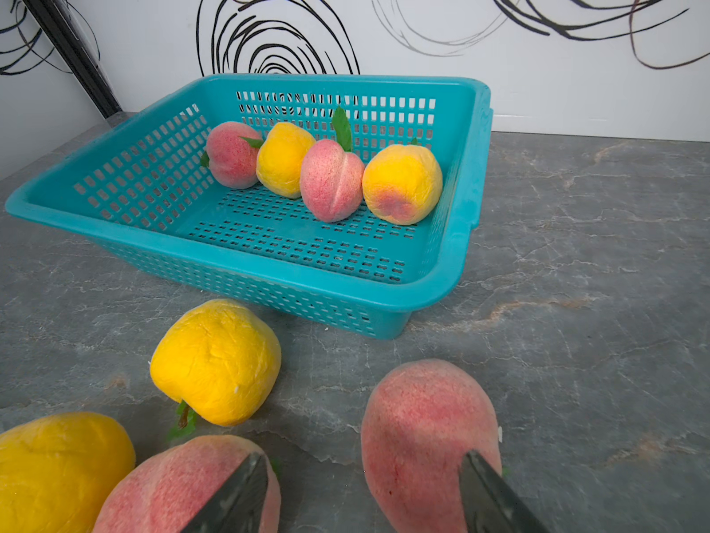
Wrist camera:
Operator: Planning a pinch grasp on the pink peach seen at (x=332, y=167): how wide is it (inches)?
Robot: The real width of the pink peach seen at (x=332, y=167) is roughly 2.3 inches.
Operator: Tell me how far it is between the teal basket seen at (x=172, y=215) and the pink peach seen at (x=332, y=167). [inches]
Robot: The distance separating the teal basket seen at (x=172, y=215) and the pink peach seen at (x=332, y=167) is roughly 8.1 inches.
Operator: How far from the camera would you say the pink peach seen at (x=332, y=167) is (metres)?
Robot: The distance from the camera to the pink peach seen at (x=332, y=167) is 0.283 metres.
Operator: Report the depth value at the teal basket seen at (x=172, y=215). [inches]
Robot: The teal basket seen at (x=172, y=215) has a depth from the camera of 13.7 inches.
